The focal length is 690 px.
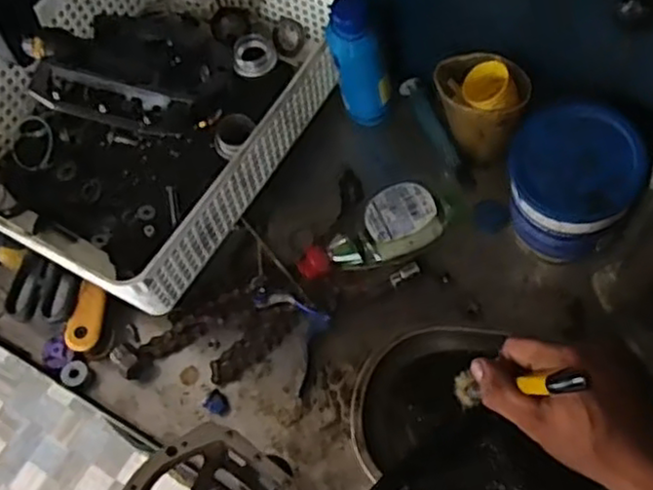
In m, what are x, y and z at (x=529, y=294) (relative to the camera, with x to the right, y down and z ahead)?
(0.180, 0.044, 0.593)

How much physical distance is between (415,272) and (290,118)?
17.7 centimetres

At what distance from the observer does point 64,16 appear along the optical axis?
0.681 metres

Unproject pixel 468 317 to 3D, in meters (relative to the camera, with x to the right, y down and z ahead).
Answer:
(0.126, 0.064, 0.597)

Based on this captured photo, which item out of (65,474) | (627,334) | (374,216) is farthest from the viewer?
(65,474)

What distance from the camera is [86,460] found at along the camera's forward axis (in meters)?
1.521

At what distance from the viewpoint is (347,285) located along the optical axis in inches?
25.35

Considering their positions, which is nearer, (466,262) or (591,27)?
(591,27)

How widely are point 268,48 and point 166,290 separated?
27.4 centimetres

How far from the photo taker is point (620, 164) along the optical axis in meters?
0.519

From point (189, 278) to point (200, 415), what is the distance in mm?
119

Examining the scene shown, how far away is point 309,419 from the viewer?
1.897 ft

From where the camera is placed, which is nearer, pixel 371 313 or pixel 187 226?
pixel 187 226

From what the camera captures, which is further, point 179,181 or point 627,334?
point 179,181

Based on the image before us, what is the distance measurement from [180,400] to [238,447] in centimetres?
17.2

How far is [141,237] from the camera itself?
0.627m

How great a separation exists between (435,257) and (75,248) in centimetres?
31.5

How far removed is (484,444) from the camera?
55.2cm

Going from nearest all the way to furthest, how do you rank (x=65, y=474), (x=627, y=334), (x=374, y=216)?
(x=627, y=334), (x=374, y=216), (x=65, y=474)

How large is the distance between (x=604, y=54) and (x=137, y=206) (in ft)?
1.359

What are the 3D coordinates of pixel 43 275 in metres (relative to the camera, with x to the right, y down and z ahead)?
(-0.253, 0.029, 0.658)

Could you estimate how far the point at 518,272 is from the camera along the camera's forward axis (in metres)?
0.603

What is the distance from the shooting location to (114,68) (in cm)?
41.5
